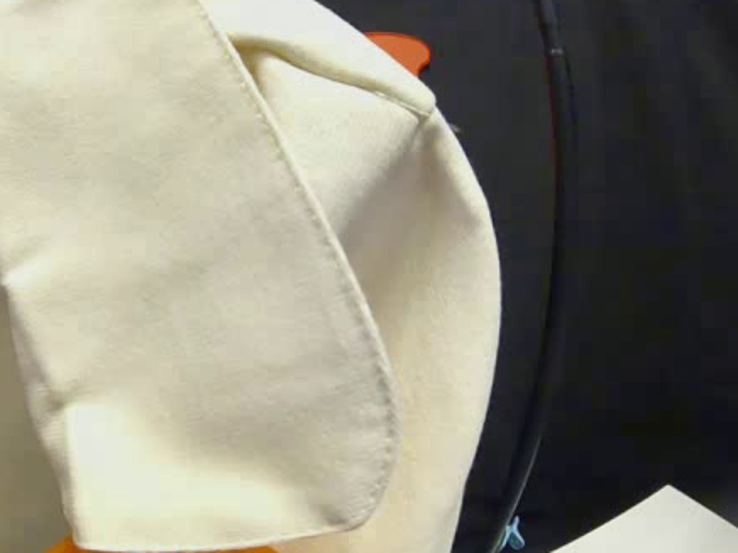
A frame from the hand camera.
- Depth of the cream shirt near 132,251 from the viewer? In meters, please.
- 0.100 meters
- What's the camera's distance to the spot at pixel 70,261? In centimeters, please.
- 9.5 centimeters
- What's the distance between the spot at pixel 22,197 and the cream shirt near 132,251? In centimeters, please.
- 2.7 centimeters
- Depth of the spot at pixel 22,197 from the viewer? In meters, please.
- 0.091 meters
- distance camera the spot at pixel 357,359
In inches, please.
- 4.0 inches
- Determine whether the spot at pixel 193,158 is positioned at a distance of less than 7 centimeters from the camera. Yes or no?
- no
